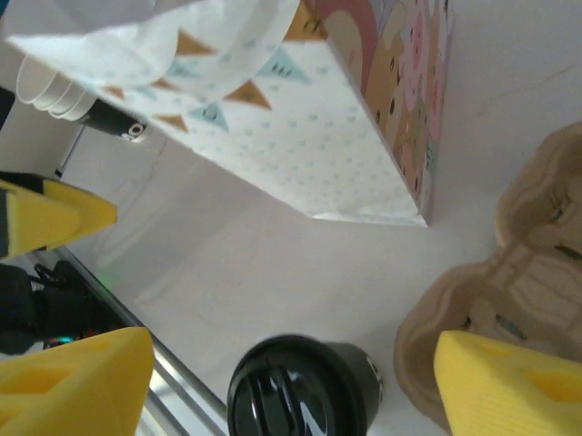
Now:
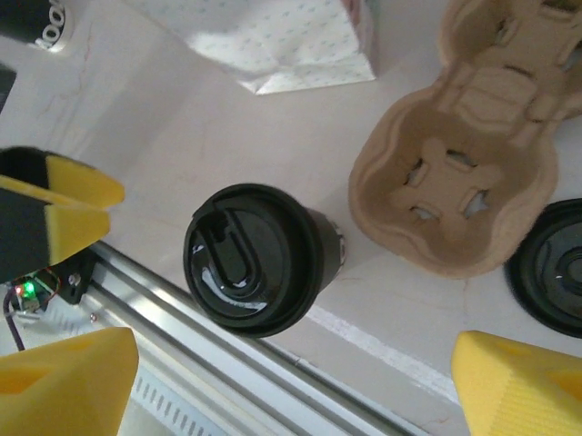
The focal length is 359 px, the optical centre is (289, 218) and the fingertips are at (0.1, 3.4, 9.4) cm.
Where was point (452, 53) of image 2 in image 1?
[509, 235]
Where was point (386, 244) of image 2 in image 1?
[431, 416]
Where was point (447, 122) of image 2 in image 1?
[499, 295]
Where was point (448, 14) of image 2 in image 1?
[508, 197]
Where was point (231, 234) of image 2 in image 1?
[278, 392]
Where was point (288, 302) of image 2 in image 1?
out of view
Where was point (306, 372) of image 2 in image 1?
out of view
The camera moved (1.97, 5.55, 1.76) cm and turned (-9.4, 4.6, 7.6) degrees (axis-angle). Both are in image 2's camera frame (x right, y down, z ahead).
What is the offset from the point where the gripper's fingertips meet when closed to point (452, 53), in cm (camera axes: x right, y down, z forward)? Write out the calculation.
Match in image 1: (509, 235)
Lens distortion: small
With the camera's turn undone = (509, 235) rotated by (9.4, -4.6, -7.6) degrees = (470, 150)
Shift in y = 150 - 53 = 97 px
Pixels from centre = 150 - 218 = -68 px
Depth = (focal length × move down - pixels from centre × move ahead) / shift = (359 × 5.55 - (-68) × 1.76) / 97 = (1992.45 - (-119.68)) / 97 = 2112.13 / 97 = 21.8 cm
Right of the camera ≈ 10.0 cm
Down from the camera ≈ -10.2 cm
Offset = (right, down, depth) - fingertips = (10.0, -10.2, 21.8) - (0.1, 3.4, 9.4) = (9.9, -13.6, 12.4) cm
Between the fingers? no
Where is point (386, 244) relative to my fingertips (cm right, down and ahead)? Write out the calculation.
Match in image 1: (431, 416)
Lens distortion: small
With the camera's turn undone = (431, 416) rotated by (9.4, -4.6, -7.6) degrees = (409, 325)
Shift in y = 325 - 244 = 81 px
Pixels from centre = 325 - 218 = 107 px
Depth = (focal length × move down - pixels from centre × move ahead) / shift = (359 × 5.55 - 107 × 1.76) / 81 = (1992.45 - 188.32) / 81 = 1804.13 / 81 = 22.3 cm
Right of the camera = (x - centre x) × depth / focal length = (386 - 289) × 22.3 / 359 = 6.0 cm
Down from the camera = (y - centre y) × depth / focal length = (244 - 218) × 22.3 / 359 = 1.6 cm
Offset = (right, down, depth) - fingertips = (6.0, 1.6, 22.3) - (0.1, 3.4, 9.4) = (5.9, -1.8, 12.9) cm
Between the fingers? no
